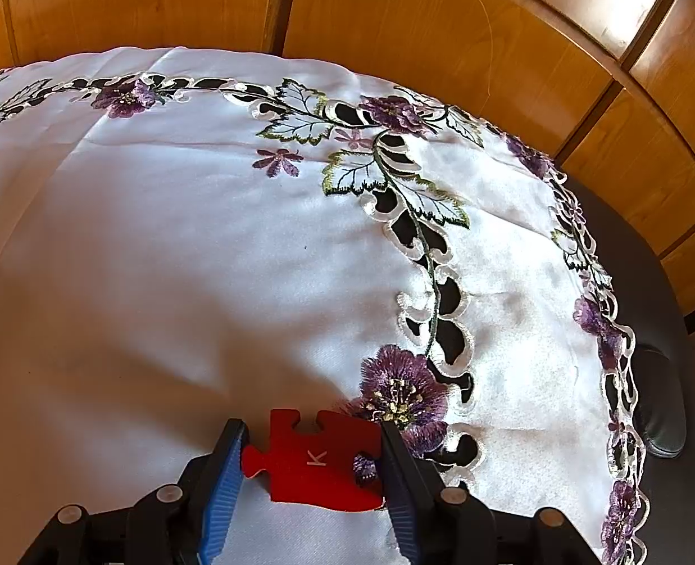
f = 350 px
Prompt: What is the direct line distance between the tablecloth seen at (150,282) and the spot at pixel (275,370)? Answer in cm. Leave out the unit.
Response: 7

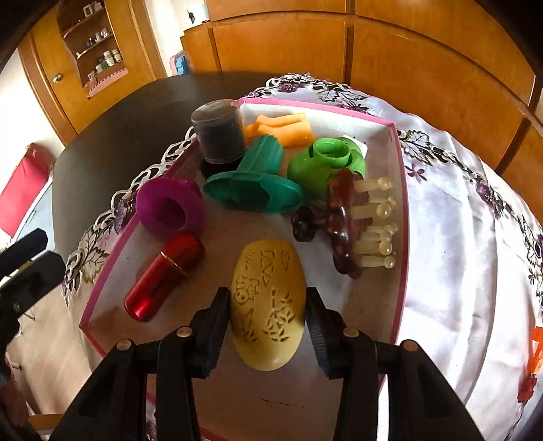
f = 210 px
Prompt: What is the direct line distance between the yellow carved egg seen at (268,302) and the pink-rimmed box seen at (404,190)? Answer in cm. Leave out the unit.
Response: 13

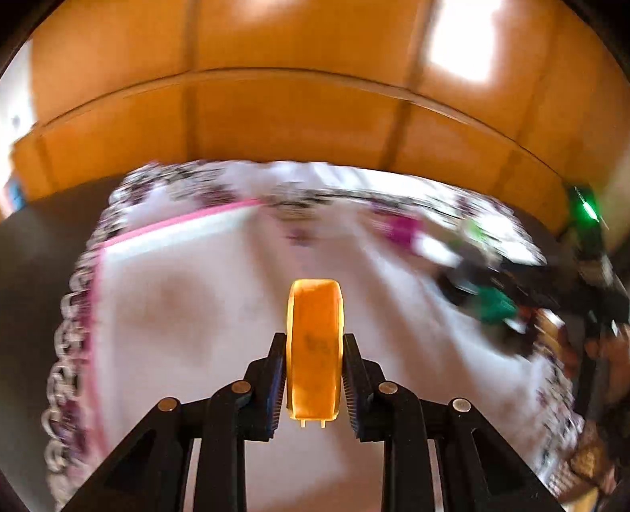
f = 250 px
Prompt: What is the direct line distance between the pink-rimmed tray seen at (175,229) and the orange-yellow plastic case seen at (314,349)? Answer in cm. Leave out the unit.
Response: 20

